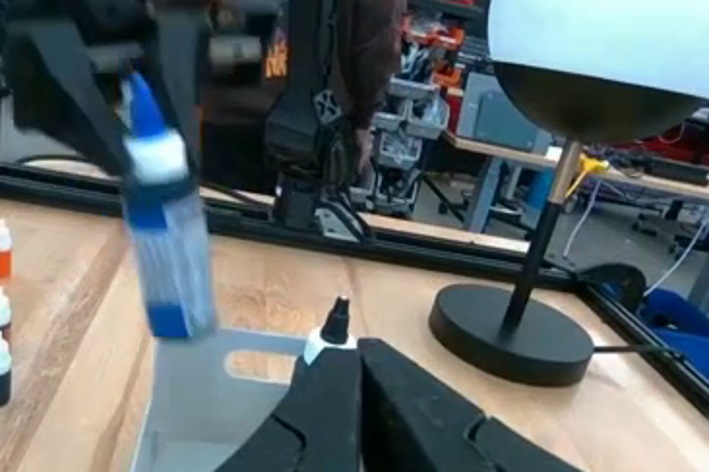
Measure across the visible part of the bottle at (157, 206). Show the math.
Actual size ≈ 3.2 cm
Endpoints: (124, 214), (197, 198)
Size in pixels = √((197 − 124)² + (214 − 198)²) = 75 px
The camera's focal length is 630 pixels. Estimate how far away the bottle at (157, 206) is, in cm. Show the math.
Depth = focal length × actual size ÷ size in pixels = 630 × 3.2 ÷ 75 = 26.9 cm
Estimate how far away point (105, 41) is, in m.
0.293
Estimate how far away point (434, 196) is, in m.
3.417
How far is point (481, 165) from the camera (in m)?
2.545
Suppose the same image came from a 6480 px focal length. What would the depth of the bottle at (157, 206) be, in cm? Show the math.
Depth = focal length × actual size ÷ size in pixels = 6480 × 3.2 ÷ 75 = 276.5 cm
